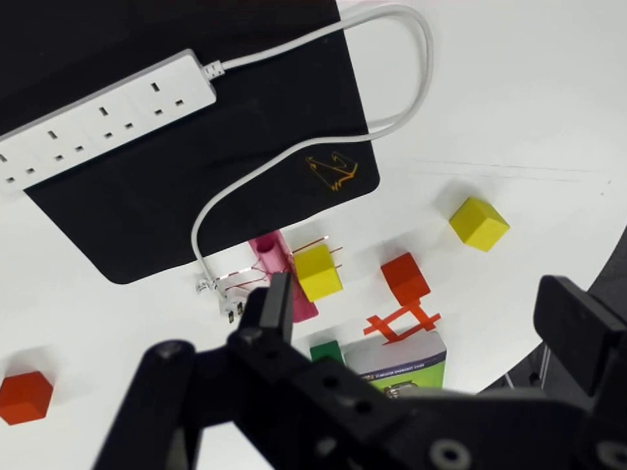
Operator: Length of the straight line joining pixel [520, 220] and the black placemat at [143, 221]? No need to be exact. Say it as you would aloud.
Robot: fifty-three centimetres
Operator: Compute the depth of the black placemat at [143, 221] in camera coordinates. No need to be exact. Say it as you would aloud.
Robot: fifty-three centimetres
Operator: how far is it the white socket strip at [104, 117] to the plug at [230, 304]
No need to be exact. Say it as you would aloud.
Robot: thirty-two centimetres
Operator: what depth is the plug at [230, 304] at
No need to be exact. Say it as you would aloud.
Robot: sixty-five centimetres
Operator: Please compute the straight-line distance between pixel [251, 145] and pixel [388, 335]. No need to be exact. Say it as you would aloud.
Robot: forty-five centimetres
